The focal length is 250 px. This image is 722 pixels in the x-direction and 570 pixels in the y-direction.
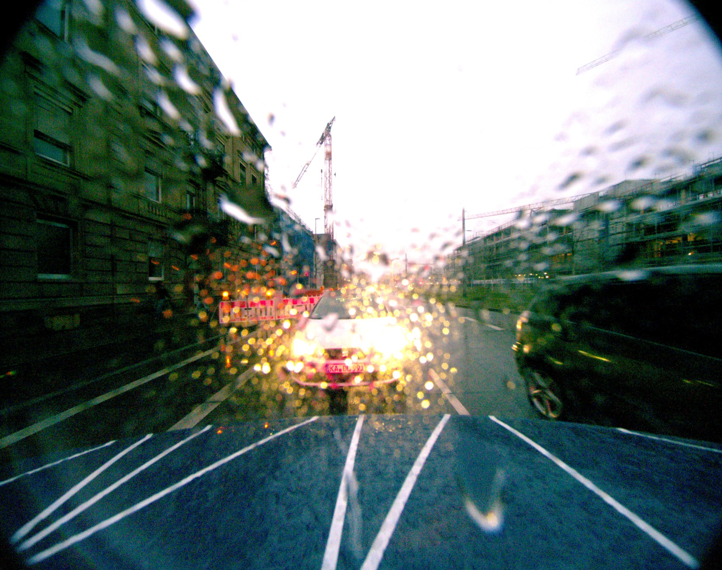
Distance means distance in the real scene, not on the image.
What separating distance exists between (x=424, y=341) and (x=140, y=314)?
37.6 ft

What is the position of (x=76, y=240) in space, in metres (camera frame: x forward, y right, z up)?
(8.43, -9.49, 1.59)

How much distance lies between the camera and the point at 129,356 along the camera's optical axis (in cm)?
635

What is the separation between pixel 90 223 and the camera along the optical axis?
8.78 metres

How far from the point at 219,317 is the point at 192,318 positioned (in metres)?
2.15

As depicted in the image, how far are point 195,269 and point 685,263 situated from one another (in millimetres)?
61250

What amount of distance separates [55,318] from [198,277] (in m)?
7.83

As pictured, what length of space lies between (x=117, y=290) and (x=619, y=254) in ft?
212

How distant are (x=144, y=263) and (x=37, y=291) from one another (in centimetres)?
363

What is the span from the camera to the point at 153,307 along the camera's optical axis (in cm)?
1063

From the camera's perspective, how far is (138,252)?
414 inches

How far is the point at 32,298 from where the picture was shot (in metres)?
7.20

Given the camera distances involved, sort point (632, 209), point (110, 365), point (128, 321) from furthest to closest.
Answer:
point (632, 209)
point (128, 321)
point (110, 365)

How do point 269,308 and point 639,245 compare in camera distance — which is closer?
point 269,308

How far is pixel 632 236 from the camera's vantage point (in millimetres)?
44886

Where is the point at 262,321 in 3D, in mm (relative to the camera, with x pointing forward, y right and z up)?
(10828, -4274, -1432)

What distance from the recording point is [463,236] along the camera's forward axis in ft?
89.6

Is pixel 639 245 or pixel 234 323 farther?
pixel 639 245

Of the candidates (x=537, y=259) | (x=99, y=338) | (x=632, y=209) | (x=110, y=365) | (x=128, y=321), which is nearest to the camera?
(x=110, y=365)

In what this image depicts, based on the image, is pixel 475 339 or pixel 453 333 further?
pixel 453 333

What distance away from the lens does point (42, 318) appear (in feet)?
24.4

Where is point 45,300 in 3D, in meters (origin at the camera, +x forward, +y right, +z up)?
(7.52, -9.39, -0.38)

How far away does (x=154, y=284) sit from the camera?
1126cm
